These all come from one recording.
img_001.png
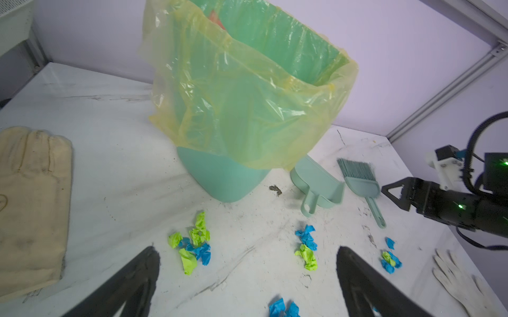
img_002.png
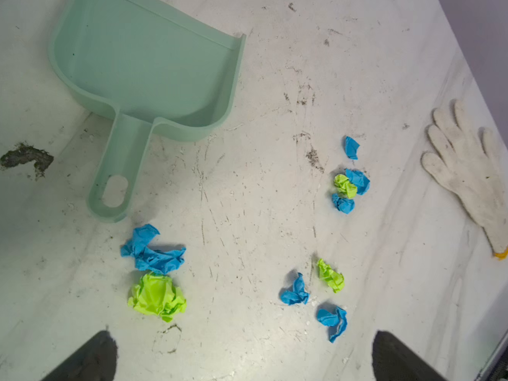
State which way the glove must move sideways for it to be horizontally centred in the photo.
left
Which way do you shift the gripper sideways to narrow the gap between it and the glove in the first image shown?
left
